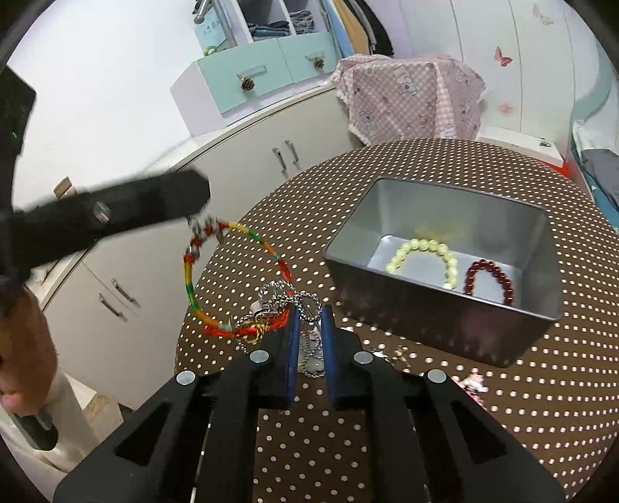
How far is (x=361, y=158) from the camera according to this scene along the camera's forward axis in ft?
1.17

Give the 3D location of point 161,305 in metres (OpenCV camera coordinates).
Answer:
(-0.457, 0.165, 0.631)

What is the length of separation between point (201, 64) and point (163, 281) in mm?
723

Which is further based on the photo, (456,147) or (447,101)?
(447,101)

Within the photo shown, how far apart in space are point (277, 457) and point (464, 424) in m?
0.13

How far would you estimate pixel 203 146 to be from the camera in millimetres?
607

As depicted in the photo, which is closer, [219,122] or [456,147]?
[456,147]

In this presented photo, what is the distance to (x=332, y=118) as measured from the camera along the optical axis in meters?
0.92

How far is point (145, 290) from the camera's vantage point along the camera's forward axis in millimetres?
582

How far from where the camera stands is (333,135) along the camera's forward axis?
37.52 inches

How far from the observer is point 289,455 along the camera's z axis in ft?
0.37

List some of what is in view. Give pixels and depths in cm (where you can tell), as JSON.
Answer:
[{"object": "silver chain", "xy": [294, 299]}, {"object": "dotted tablecloth", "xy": [542, 386]}, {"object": "open metal tin", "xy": [445, 310], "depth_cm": 10.5}, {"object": "dark red bead bracelet", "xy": [489, 278]}, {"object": "pale bead bracelet", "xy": [424, 255]}, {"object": "multicoloured cord bracelet", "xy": [231, 278]}]

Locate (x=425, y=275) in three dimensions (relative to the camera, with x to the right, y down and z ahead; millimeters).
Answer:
(94, 18, 176)

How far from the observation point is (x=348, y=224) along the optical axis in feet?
0.51

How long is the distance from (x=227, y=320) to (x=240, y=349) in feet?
0.12

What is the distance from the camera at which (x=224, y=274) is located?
0.26 metres

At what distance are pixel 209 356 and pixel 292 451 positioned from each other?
11.1cm

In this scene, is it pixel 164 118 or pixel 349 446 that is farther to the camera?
pixel 164 118
